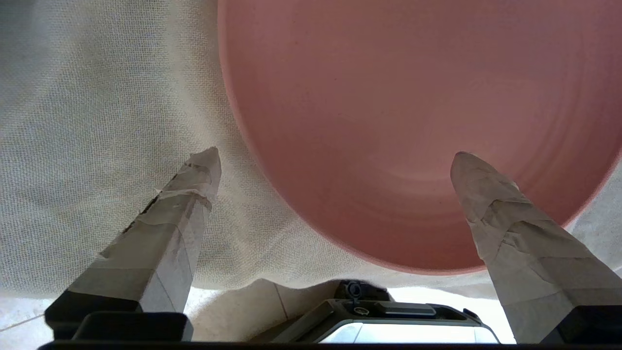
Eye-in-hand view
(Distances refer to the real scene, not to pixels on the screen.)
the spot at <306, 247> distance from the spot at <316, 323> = 324 mm
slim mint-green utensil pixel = not visible
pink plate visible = 1
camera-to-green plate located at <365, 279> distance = not visible
